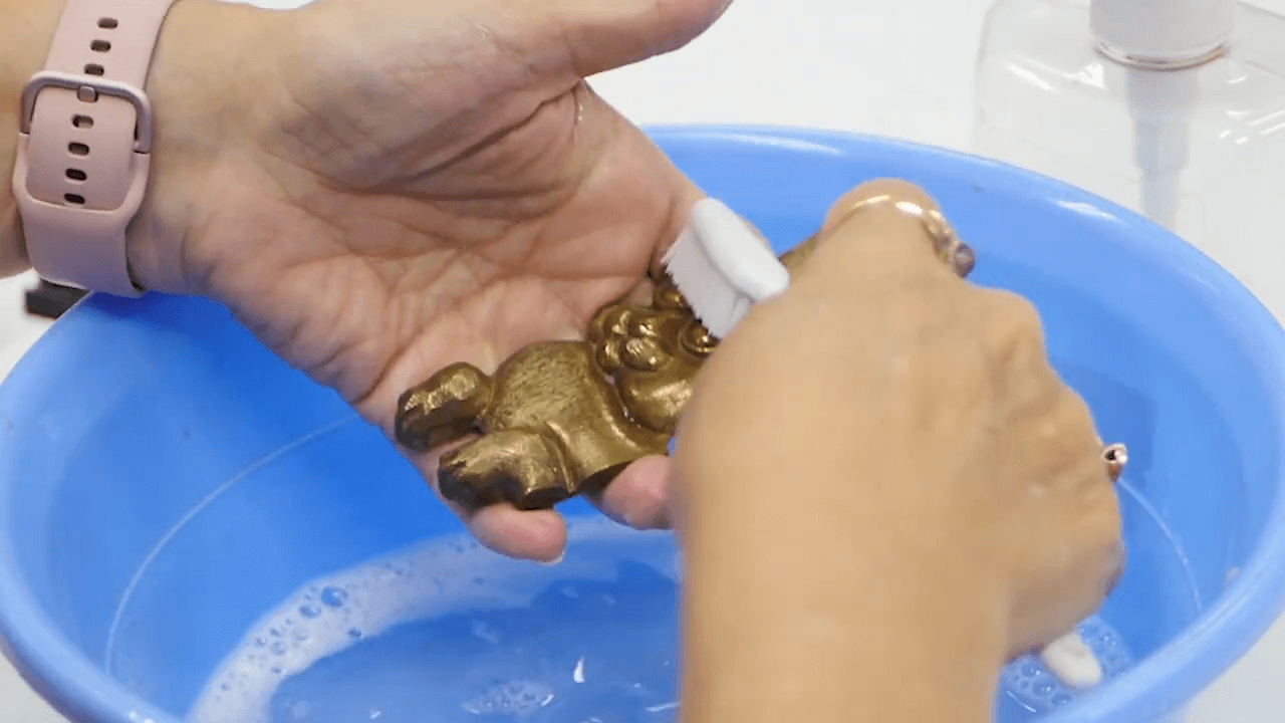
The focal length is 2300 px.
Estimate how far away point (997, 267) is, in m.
0.610
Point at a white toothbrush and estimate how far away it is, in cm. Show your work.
Location: (723, 266)
Edge pixels: (696, 204), (743, 315)
Size in pixels = sqrt((743 - 696)**2 + (315 - 204)**2) = 121 px
Actual size ~ 2.8 cm
Depth = focal length * actual size / size in pixels = 2300 * 2.8 / 121 = 53.2 cm
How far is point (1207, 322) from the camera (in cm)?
55.4
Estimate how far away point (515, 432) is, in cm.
54.0
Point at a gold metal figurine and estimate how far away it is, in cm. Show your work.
Location: (591, 392)
Edge pixels: (442, 463), (941, 216)
Size in pixels = sqrt((941 - 442)**2 + (463 - 216)**2) = 557 px
Actual size ~ 13.3 cm
Depth = focal length * actual size / size in pixels = 2300 * 13.3 / 557 = 54.9 cm
